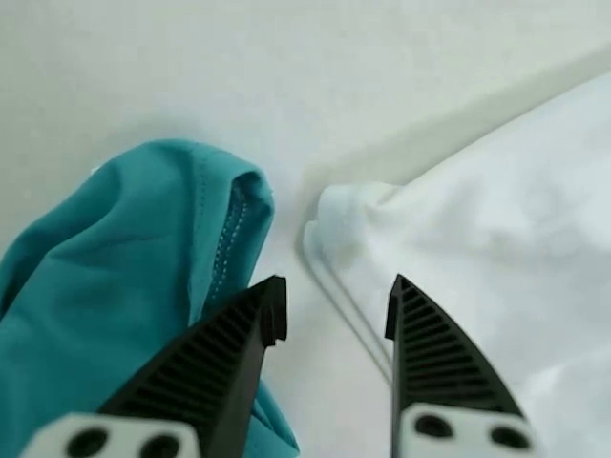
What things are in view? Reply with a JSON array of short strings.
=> ["teal fabric", "white fabric", "pale surface", "black ridged gripper fingers"]
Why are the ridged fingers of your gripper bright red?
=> The ridged fingers of my gripper are black, not bright red.
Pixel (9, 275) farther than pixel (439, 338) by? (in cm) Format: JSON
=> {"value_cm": 5}
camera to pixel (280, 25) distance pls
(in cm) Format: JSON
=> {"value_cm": 13}
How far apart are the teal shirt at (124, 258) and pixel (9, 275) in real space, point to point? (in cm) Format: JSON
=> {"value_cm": 4}
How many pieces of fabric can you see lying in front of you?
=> I can see two pieces of fabric.
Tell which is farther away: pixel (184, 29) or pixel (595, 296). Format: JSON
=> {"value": "pixel (595, 296)"}
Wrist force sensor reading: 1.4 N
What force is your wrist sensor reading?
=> My wrist force sensor reads 1.4 N.
